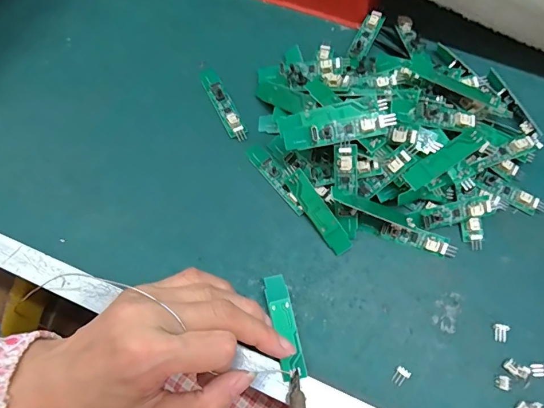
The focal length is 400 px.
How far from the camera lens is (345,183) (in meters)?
0.26

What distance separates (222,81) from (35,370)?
233mm

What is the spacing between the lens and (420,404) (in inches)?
9.31

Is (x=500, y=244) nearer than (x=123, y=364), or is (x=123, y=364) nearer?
(x=123, y=364)

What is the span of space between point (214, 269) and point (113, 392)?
10.0cm

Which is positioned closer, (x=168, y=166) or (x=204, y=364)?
(x=204, y=364)

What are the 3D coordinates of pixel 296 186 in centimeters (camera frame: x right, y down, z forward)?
(1.7, -1.2, 27.6)

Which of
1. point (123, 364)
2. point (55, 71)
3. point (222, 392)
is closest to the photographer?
point (123, 364)

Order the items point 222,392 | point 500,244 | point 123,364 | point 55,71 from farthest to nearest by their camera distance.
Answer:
point 55,71 → point 500,244 → point 222,392 → point 123,364

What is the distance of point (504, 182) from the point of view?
11.26 inches

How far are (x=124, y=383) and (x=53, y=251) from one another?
12.4 cm

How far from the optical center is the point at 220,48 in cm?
32.5

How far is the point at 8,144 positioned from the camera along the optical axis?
0.29 metres

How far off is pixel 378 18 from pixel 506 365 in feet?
0.87

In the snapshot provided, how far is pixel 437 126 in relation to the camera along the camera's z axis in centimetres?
26.4

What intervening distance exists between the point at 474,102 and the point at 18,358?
1.068 ft

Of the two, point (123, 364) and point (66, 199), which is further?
point (66, 199)

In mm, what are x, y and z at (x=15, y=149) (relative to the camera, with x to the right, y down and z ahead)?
(-192, -40, 293)

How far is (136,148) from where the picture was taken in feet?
0.97

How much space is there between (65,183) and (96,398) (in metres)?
0.16

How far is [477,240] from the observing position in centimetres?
27.0

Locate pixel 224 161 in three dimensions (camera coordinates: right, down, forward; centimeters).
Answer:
(-3.5, -3.1, 29.4)

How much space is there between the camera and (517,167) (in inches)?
11.36
